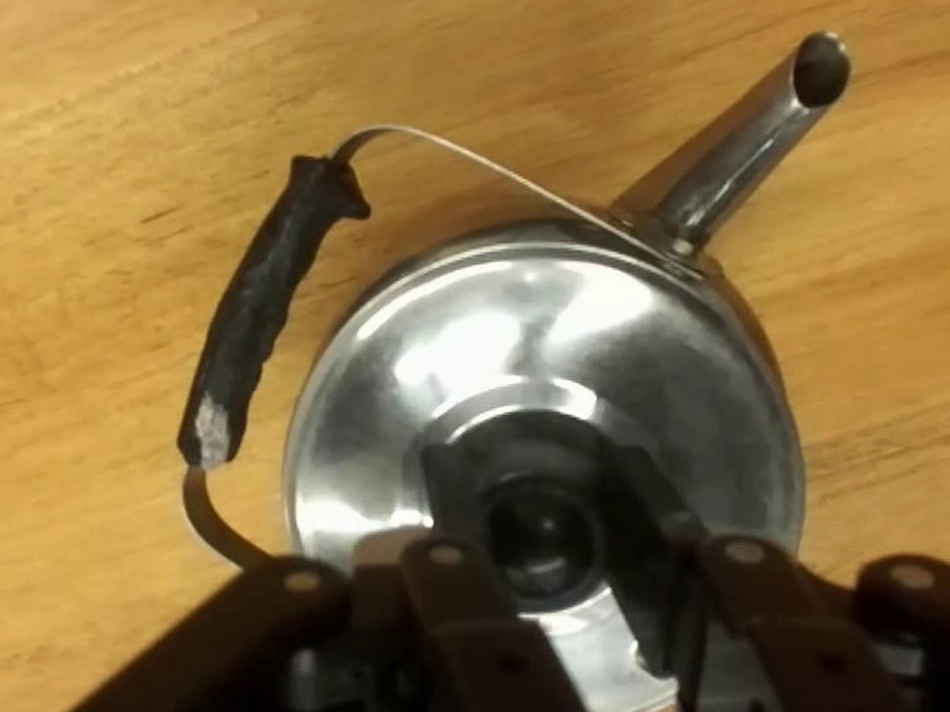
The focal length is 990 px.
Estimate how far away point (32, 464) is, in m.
0.300
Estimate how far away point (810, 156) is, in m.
0.260
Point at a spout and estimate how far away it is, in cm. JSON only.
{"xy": [688, 195], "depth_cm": 18.2}
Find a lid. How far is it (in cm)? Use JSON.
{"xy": [527, 323], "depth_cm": 17.6}
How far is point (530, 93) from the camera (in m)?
0.260
